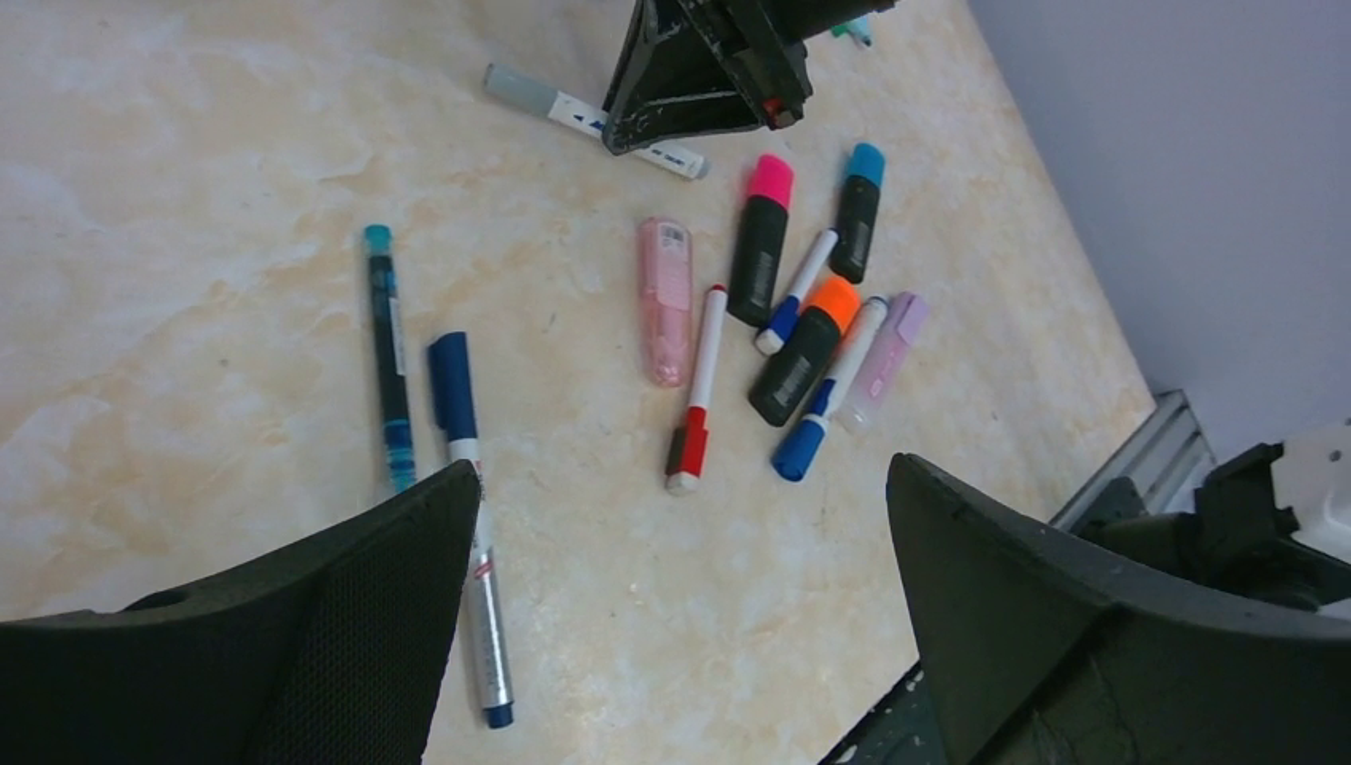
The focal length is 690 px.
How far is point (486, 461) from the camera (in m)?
0.264
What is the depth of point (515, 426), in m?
0.275
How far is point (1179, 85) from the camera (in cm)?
63.1
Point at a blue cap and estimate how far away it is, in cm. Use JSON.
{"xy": [448, 351], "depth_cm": 25.7}
